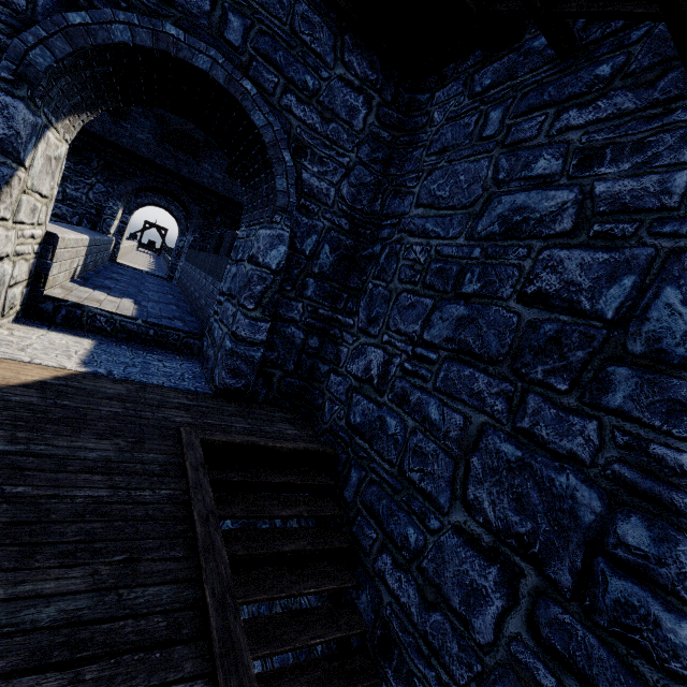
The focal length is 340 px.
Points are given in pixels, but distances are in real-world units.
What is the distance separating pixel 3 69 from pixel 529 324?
5815 millimetres

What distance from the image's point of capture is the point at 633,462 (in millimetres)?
2291

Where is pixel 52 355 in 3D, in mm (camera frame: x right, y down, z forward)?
(-3960, 168, 4668)

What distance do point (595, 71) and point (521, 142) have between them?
0.76 metres

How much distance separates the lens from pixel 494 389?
3.25 metres

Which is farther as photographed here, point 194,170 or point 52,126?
point 194,170

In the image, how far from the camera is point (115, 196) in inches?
536

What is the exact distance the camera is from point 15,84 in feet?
11.6

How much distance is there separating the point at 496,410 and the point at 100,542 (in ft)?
10.5

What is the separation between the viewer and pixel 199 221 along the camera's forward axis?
1517cm

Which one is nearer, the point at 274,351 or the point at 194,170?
the point at 274,351

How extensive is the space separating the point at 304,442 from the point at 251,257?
2999 mm

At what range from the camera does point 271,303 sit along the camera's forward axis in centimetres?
525

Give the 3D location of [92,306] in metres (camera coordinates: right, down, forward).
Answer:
(-4.44, -0.66, 6.08)

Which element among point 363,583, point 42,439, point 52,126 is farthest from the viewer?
point 52,126

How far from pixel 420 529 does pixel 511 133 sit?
14.5 ft

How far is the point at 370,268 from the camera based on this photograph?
218 inches

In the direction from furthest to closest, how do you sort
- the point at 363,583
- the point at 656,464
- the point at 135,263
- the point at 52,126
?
the point at 135,263, the point at 52,126, the point at 363,583, the point at 656,464

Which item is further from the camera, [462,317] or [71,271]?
[71,271]

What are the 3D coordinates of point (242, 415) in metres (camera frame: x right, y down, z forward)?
(-1.46, 1.04, 4.95)

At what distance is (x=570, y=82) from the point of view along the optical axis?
342 centimetres

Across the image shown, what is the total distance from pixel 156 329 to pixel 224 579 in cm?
559

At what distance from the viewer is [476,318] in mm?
3625
